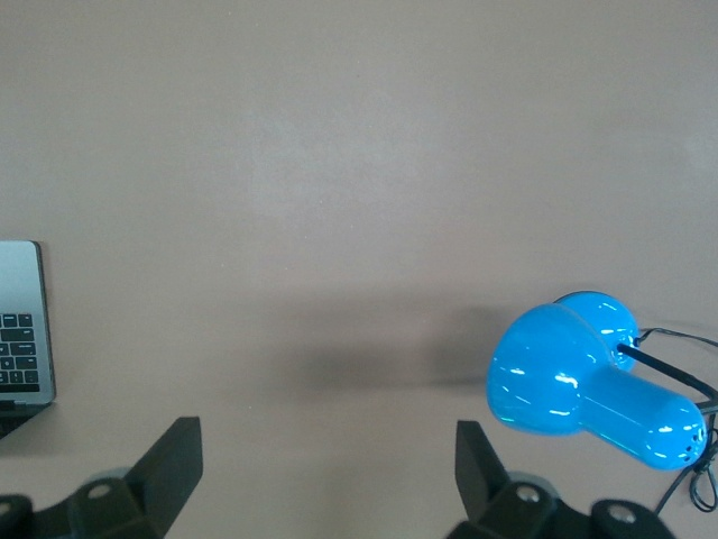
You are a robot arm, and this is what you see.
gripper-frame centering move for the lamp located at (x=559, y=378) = 0.164m to the right; 0.042m down
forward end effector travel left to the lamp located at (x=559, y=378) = 0.162m
